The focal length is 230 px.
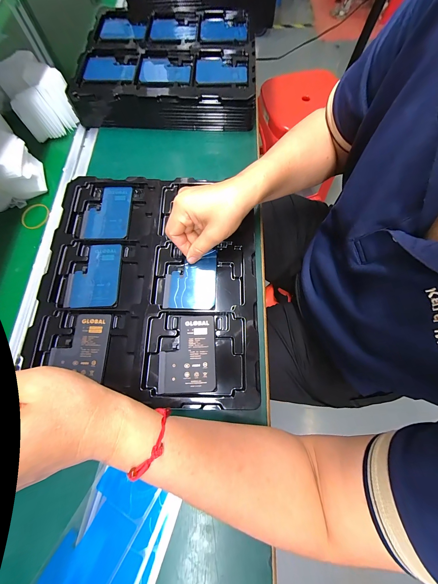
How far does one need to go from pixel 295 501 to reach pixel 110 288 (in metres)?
0.297

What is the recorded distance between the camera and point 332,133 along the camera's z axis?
311 mm

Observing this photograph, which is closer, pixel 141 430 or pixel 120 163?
pixel 141 430

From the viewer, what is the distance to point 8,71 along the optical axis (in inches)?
16.11

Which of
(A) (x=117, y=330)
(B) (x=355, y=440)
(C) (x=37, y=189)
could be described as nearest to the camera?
(B) (x=355, y=440)

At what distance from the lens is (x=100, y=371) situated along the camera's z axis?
0.898 feet

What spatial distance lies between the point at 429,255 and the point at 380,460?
0.161 metres

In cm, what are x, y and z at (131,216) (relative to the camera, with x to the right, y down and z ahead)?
(-12.9, -11.0, 34.4)

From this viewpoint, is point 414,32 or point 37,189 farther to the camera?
point 37,189

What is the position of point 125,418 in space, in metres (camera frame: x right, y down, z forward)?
(-0.071, 0.096, 0.178)

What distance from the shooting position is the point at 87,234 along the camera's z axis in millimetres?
333

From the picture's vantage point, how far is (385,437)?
0.659 ft

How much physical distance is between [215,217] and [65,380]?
207 mm

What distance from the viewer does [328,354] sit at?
429 millimetres

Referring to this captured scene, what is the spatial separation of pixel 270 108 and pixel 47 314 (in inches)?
37.72

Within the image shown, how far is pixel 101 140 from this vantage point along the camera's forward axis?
0.432m

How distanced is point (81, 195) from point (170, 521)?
429 millimetres

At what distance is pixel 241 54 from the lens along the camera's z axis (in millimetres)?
428

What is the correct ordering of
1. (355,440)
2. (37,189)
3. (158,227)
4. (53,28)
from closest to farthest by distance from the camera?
(355,440), (158,227), (37,189), (53,28)

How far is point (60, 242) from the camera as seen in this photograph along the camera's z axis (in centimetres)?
32.3

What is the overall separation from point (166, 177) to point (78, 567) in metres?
0.504

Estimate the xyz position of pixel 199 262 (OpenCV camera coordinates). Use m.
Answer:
(-0.027, -0.041, 0.320)

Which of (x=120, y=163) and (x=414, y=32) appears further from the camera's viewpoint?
(x=120, y=163)
